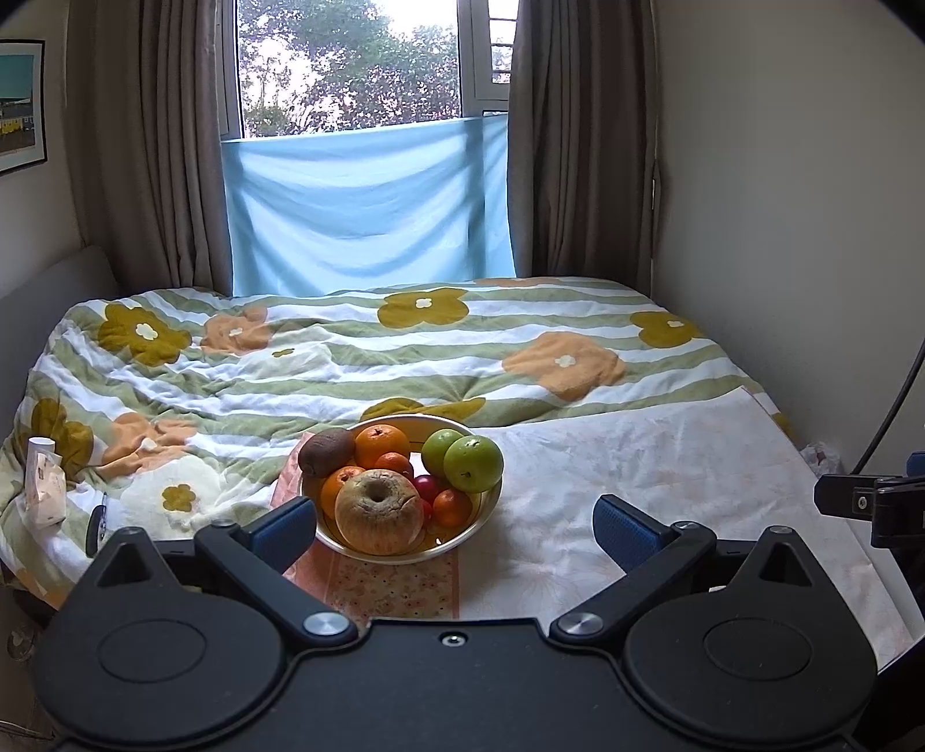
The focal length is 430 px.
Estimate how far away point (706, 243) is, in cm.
115.2
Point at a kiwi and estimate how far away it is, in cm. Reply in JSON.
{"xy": [329, 450], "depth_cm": 40.9}
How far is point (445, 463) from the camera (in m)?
0.39
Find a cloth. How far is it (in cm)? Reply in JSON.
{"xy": [583, 103], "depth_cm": 121.6}
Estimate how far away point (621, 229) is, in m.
1.50
